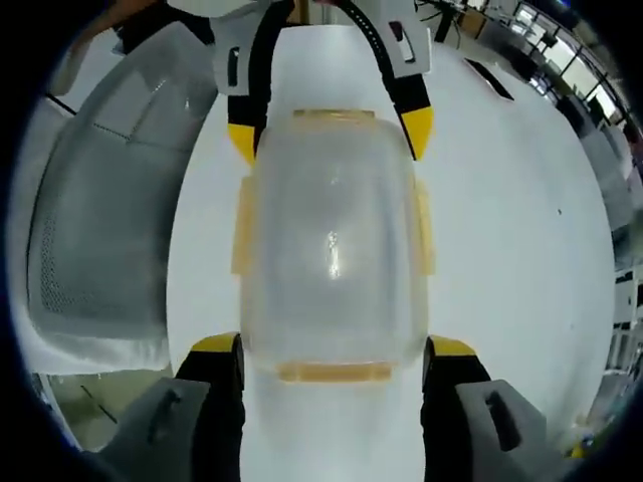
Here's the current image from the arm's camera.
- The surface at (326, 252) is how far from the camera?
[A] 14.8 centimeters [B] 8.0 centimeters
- A
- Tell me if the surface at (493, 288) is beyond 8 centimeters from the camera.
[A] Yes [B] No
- A
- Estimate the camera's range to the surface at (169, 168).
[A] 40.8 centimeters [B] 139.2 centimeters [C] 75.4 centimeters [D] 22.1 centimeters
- D
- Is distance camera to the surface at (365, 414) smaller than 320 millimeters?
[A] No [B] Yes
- B
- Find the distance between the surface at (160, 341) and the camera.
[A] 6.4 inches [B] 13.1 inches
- A
